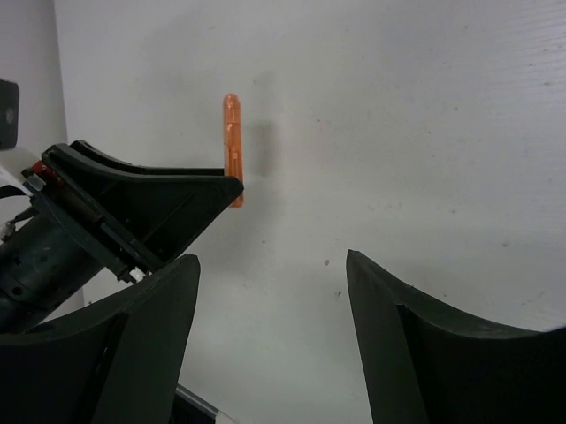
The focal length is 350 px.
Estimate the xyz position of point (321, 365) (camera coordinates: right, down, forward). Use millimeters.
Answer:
(32, 132, 305)

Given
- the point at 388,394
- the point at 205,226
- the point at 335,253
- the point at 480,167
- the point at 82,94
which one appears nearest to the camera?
the point at 388,394

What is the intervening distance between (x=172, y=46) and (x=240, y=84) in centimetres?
11.9

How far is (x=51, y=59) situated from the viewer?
1.981 ft

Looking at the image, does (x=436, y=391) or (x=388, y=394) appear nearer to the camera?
(x=436, y=391)

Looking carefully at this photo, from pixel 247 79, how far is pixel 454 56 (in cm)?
17.7

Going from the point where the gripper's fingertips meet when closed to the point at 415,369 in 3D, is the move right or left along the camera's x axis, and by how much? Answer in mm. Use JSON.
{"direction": "right", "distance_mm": 32}

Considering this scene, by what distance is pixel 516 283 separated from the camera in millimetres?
204

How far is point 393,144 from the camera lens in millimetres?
241

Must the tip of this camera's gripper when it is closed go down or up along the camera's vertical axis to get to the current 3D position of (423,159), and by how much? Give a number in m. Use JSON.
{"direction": "up", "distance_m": 0.056}

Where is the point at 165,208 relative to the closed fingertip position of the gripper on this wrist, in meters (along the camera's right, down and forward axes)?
(-0.074, -0.024, 0.083)

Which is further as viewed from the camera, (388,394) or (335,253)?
(335,253)

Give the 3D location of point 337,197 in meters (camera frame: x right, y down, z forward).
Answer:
(0.041, -0.013, 0.274)

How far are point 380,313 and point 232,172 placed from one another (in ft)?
0.591

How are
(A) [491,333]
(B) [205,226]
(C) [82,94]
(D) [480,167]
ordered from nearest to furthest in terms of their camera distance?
(A) [491,333] < (D) [480,167] < (B) [205,226] < (C) [82,94]

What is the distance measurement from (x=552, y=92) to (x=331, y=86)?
0.454 ft

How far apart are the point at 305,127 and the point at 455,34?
12.1 centimetres

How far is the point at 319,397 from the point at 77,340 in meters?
0.293

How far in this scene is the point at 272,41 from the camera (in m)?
0.294

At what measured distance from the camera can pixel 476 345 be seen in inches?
1.93

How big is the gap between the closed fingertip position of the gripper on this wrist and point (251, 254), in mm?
197

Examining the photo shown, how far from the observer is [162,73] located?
1.308 ft

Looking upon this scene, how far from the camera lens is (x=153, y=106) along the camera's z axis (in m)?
0.419

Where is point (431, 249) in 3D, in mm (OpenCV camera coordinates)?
(98, 23, 233)

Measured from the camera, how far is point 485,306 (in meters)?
0.216

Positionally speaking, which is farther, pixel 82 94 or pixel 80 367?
pixel 82 94

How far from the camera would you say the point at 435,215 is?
229mm
